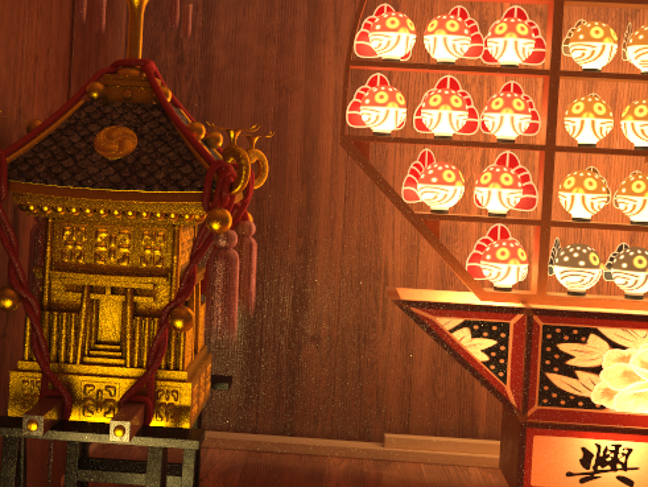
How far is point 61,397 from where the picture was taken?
237cm

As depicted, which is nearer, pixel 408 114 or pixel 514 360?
pixel 514 360

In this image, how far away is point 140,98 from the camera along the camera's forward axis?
2.51m

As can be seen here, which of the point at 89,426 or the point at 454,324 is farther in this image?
the point at 454,324

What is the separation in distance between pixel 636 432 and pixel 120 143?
69.9 inches

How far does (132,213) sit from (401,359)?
75.1 inches

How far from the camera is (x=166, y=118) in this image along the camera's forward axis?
2.45 m

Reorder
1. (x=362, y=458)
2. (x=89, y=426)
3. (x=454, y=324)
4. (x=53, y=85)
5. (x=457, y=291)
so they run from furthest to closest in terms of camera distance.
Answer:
(x=362, y=458), (x=457, y=291), (x=454, y=324), (x=53, y=85), (x=89, y=426)

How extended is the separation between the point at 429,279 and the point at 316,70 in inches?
32.6

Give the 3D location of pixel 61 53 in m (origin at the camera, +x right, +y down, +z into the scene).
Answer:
(-0.72, -0.52, 3.15)

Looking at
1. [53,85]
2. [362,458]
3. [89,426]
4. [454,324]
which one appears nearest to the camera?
[89,426]

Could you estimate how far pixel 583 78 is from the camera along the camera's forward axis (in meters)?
3.45

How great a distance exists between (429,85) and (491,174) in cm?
71

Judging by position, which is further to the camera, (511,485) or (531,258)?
(531,258)

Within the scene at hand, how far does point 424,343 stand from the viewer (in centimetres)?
411

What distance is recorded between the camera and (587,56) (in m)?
3.41

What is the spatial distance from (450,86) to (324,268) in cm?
88

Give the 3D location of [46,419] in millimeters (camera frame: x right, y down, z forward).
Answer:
(-532, 336, 2237)

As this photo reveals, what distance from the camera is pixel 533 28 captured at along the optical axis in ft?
11.5

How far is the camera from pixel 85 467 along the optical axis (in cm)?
297

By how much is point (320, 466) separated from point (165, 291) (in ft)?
5.22

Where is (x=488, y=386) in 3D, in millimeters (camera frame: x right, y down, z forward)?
(466, 402, 3356)

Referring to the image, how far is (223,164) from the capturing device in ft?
7.68
